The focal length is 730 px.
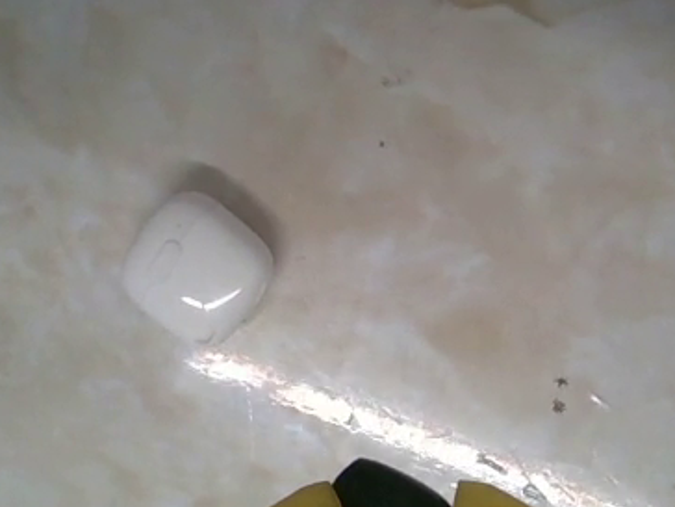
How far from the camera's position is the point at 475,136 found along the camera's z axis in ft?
0.745

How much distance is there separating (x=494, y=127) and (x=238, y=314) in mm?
103

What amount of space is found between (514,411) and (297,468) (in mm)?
81

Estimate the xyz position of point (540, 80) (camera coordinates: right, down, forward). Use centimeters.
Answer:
(6.2, -5.3, 21.9)

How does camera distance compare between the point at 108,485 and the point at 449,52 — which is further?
the point at 108,485

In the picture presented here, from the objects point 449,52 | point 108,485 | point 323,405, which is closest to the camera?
point 449,52

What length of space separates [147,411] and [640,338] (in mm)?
177

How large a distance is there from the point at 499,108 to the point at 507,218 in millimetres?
34

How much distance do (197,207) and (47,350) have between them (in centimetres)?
9.4

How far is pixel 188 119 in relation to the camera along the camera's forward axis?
25.4 centimetres

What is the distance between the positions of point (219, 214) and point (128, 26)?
0.074 meters

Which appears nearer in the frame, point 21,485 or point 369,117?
point 369,117

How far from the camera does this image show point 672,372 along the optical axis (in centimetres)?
22.0

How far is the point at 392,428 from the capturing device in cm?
25.0

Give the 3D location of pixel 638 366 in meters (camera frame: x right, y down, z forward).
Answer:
(0.095, 0.036, 0.223)

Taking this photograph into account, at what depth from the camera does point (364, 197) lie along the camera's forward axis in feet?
0.790

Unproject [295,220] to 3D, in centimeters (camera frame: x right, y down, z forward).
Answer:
(-1.4, -1.1, 24.9)

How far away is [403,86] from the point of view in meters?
0.231

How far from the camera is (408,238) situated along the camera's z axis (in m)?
0.238

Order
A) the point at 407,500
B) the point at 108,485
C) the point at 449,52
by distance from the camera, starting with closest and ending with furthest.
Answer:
the point at 407,500
the point at 449,52
the point at 108,485

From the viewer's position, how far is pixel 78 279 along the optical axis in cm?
27.7

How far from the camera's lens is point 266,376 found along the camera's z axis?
0.856 ft

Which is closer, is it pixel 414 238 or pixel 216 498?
pixel 414 238
